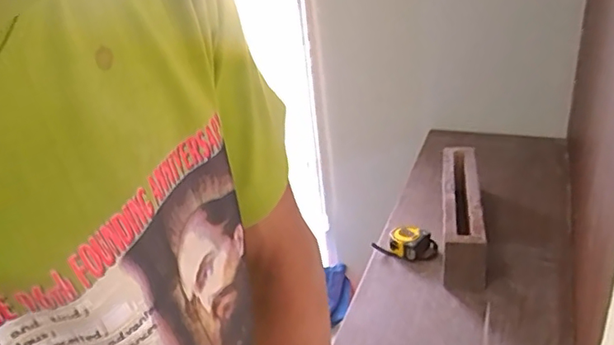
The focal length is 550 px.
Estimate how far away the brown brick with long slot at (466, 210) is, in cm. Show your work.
Opposite edges: (462, 147), (465, 290)
Physical span ≈ 28.0 cm
Span in the image = sqrt((465 - 462)^2 + (290 - 147)^2) = 143 px
Depth = focal length * physical span / span in the image = 550 * 28.0 / 143 = 107.7 cm
